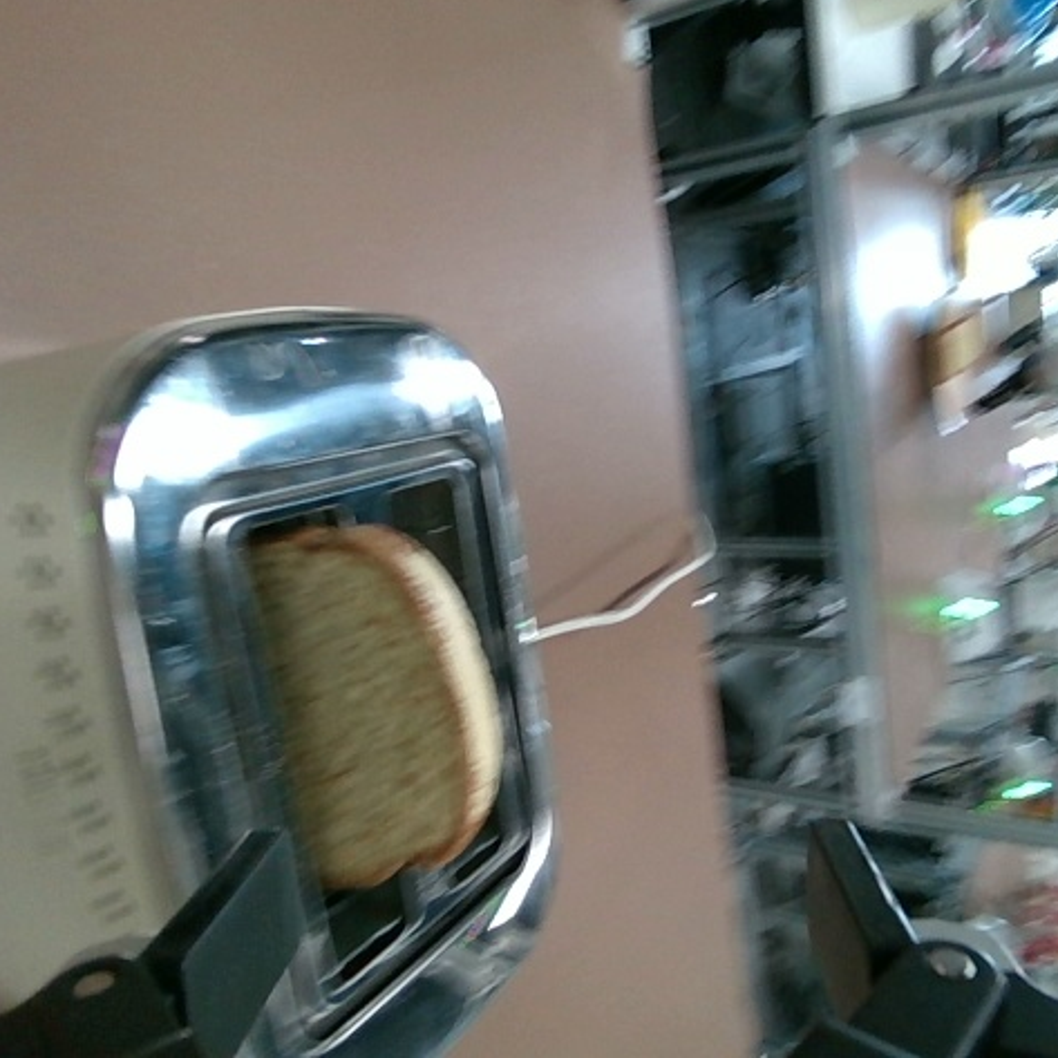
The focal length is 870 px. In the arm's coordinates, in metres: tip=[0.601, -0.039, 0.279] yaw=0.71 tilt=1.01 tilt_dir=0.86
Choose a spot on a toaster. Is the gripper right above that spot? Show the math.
Toaster: at (86, 743)
Where the gripper would land: (223, 765)
Offset right in the picture: about -0.021 m
Offset up in the picture: about 0.006 m
Picture right, in the arm's axes = (cos(yaw), sin(yaw)) = (cos(0.71), sin(0.71)) = (0.758, 0.652)
Picture up, in the arm's axes = (-sin(yaw), cos(yaw)) = (-0.652, 0.758)
Move = offset right * picture right + offset up * picture up = -0.021 * (0.758, 0.652) + 0.006 * (-0.652, 0.758) = (-0.020, -0.009) m
Target = tip + move = (0.601, -0.039) + (-0.020, -0.009) = (0.581, -0.048) m
Length of the move = sqrt((-0.020)^2 + (-0.009)^2) = 0.022 m
Lined up (within 0.02 m)? 0.022 >= 0.02, so no
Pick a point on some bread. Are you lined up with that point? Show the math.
Bread: at (385, 690)
Where the gripper would land: (223, 765)
Offset right in the picture: about 0.036 m
Offset up in the picture: about 0.015 m
Picture right, in the arm's axes = (cos(yaw), sin(yaw)) = (cos(0.71), sin(0.71)) = (0.758, 0.652)
Picture up, in the arm's axes = (-sin(yaw), cos(yaw)) = (-0.652, 0.758)
Move = offset right * picture right + offset up * picture up = 0.036 * (0.758, 0.652) + 0.015 * (-0.652, 0.758) = (0.018, 0.035) m
Target = tip + move = (0.601, -0.039) + (0.018, 0.035) = (0.619, -0.004) m
Length of the move = sqrt(0.018^2 + 0.035^2) = 0.039 m
Lined up (within 0.02 m)? 0.039 >= 0.02, so no
